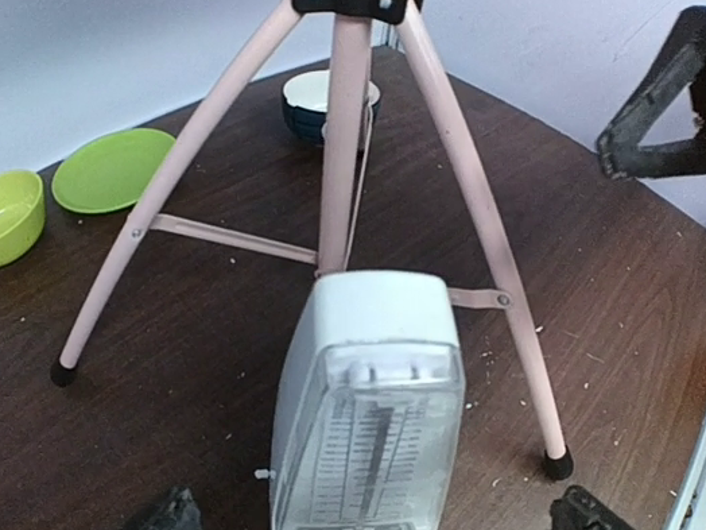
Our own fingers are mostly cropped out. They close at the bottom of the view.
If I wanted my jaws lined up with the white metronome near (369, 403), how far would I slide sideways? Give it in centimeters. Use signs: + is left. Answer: 0.2
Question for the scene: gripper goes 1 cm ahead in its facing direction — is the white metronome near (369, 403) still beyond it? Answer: Yes.
